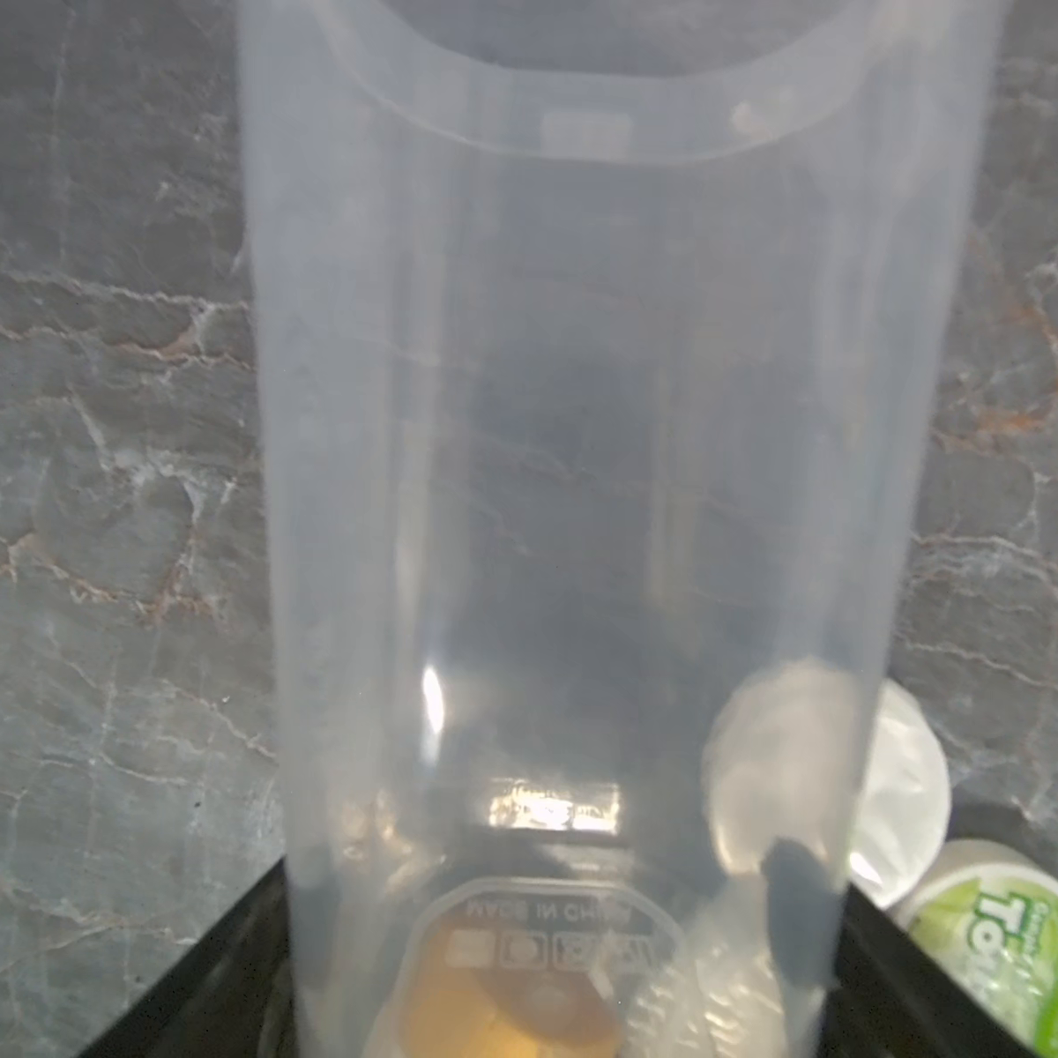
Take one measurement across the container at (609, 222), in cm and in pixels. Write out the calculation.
Physical size: about 12.8 cm
Opposite edges: (268, 529), (906, 529)
Size in pixels = 906 - 268 = 638 px
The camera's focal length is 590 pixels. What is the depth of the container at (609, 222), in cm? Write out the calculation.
Depth = focal length * physical size / size in pixels = 590 * 12.8 / 638 = 11.8 cm
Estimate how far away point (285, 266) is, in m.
0.12
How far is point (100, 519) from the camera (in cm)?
11.9
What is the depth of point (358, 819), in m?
0.12
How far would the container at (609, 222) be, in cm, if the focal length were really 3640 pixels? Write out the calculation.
Depth = focal length * physical size / size in pixels = 3640 * 12.8 / 638 = 73.0 cm
